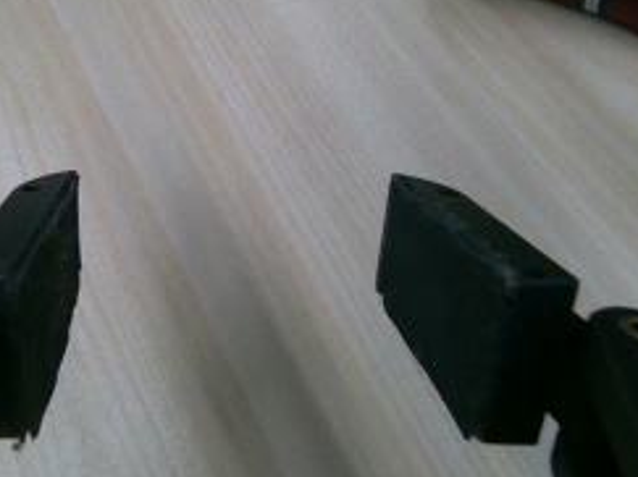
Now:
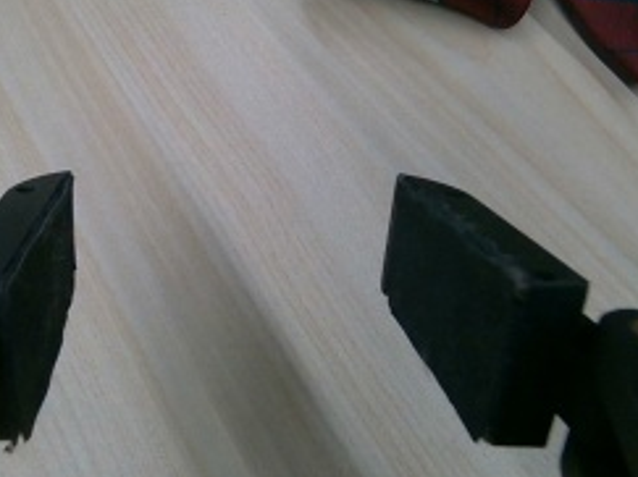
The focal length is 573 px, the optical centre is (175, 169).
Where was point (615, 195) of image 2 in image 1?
out of view
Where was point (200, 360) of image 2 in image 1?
[306, 411]
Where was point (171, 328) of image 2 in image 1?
[275, 373]
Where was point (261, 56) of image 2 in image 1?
[382, 66]
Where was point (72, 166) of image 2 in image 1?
[167, 182]
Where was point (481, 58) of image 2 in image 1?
out of view
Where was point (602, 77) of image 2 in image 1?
out of view
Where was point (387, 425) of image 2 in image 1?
out of view
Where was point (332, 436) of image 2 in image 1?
out of view
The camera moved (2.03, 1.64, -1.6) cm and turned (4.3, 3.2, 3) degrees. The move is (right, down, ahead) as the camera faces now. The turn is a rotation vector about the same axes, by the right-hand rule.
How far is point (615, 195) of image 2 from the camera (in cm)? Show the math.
Match in image 1: out of view, so can't triangulate
Estimated depth ≈ 15.6 cm
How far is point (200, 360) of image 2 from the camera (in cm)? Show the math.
Match in image 1: (306, 411)
Lens distortion: small
Without the rotation = (306, 411) rotated by (-4.3, -3.2, -3) degrees = (291, 453)
Shift in y = 453 - 360 = 93 px
Pixels from centre = 453 - 169 = 284 px
Depth = (focal length · move down - pixels from centre · move ahead) / shift = (573 · 1.64 - 284 · (-1.6)) / 93 = (939.72 - (-454.4)) / 93 = 1394.12 / 93 = 15.0 cm
